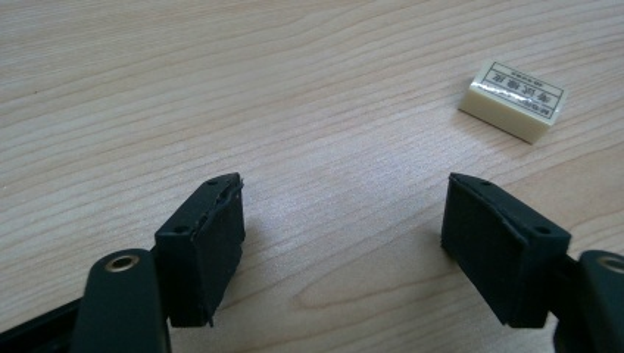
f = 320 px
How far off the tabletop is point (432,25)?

0.0 cm

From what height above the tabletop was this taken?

10.3 cm

